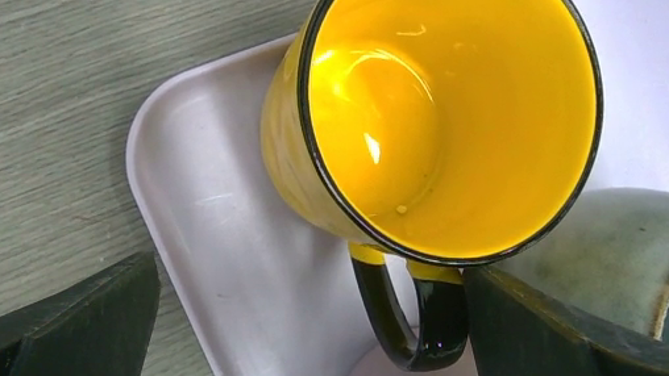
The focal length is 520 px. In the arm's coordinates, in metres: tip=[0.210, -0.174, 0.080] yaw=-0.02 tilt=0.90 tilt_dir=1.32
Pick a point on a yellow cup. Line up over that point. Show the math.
Yellow cup: at (431, 120)
Where the gripper would land: (266, 247)
Offset right in the picture ≈ 0.057 m
Offset up in the picture ≈ 0.050 m
Picture right, in the arm's axes = (cos(yaw), sin(yaw)) = (cos(-0.02), sin(-0.02)) = (1.000, -0.020)
Picture up, in the arm's axes = (-sin(yaw), cos(yaw)) = (0.020, 1.000)
Move = offset right × picture right + offset up × picture up = 0.057 × (1.000, -0.020) + 0.050 × (0.020, 1.000) = (0.058, 0.049) m
Target = tip + move = (0.210, -0.174) + (0.058, 0.049) = (0.268, -0.125) m
Distance to move = √(0.058² + 0.049²) = 0.076 m
Lined up before the move (within 0.02 m)? 0.076 ≥ 0.02, so no
